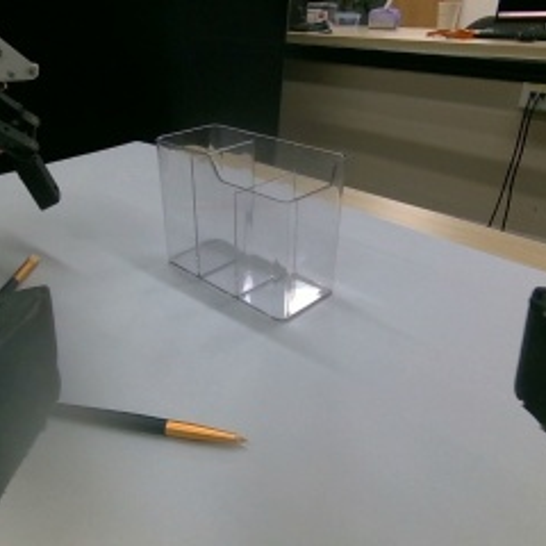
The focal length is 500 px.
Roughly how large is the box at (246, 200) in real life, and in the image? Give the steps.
Physical size ≈ 12.1 cm
Edges: (237, 296), (253, 133)
Size in pixels = sqrt((253 - 237)^2 + (296 - 133)^2) = 164 px
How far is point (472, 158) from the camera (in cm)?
140.7
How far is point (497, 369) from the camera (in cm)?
28.2
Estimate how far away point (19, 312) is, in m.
0.072
